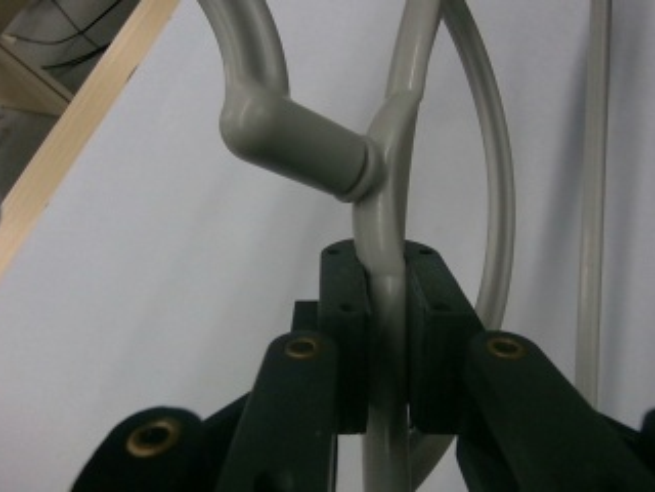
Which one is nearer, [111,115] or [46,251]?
[46,251]

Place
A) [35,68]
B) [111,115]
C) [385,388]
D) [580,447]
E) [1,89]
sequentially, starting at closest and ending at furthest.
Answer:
[580,447] → [385,388] → [111,115] → [35,68] → [1,89]

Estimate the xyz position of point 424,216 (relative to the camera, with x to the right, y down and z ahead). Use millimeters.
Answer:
(52, -16, 236)

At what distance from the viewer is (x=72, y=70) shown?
1641 millimetres

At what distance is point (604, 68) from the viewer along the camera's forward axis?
23.1 centimetres

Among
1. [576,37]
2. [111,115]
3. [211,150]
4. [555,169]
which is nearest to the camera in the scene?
[555,169]

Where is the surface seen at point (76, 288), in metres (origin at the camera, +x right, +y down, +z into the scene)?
(-0.171, 0.029, 0.306)

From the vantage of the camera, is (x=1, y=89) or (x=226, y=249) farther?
(x=1, y=89)

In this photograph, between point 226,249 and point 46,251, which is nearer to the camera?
point 226,249

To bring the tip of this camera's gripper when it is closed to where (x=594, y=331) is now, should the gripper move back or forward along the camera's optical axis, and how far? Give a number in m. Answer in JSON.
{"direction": "forward", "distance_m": 0.072}

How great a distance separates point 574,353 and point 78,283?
301mm

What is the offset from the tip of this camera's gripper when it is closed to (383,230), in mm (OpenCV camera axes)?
(-2, -10, -32)

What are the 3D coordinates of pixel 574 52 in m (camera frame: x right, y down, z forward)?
(0.139, -0.109, 0.244)

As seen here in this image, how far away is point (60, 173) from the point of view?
1.306ft

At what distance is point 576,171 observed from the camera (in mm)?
216

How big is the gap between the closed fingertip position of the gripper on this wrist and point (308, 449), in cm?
6.6

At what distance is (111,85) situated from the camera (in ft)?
1.400

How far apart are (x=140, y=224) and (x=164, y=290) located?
0.060 metres

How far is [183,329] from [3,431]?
134 mm

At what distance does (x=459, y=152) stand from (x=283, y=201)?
10.7 centimetres

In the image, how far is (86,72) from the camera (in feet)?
5.262

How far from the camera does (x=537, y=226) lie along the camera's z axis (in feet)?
0.695

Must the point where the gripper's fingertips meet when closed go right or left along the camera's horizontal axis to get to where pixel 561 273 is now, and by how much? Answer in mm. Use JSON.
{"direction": "right", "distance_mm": 95}

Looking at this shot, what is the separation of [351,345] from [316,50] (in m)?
0.293

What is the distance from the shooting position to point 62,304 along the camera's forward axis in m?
0.304

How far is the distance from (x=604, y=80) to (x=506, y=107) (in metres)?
0.050

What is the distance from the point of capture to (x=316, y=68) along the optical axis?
31.2cm
